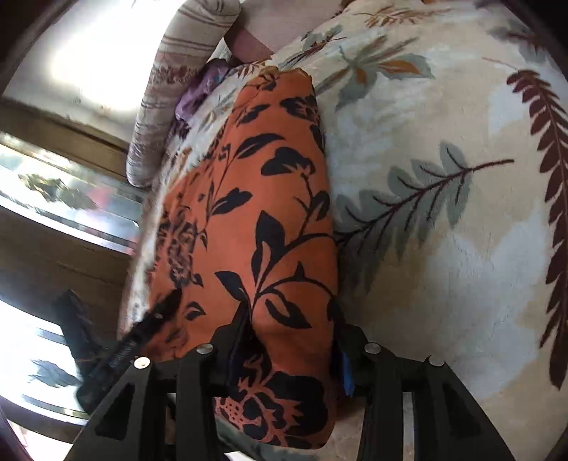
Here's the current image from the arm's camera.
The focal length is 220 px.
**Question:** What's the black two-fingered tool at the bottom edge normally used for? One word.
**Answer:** Gripping

**Question:** Point (204, 218) and point (122, 318): which is further from the camera? Answer in a sentence.
**Answer:** That's point (122, 318).

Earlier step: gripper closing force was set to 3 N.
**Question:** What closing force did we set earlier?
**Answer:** 3 N

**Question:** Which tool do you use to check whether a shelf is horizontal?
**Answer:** A spirit level

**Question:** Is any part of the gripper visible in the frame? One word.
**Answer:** Yes

**Question:** Give me the depth of the point seen at (269, 198). Tell me briefly.
**Answer:** Estimated at 10.6 cm.

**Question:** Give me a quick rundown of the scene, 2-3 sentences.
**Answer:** An orange fabric item with a black floral print sits on a pale cover printed with leaves. Black gripper fingers reach in from the bottom, up against the orange fabric. The left side is blurry, with shiny and brown surfaces and a striped, patterned fabric item near the top.

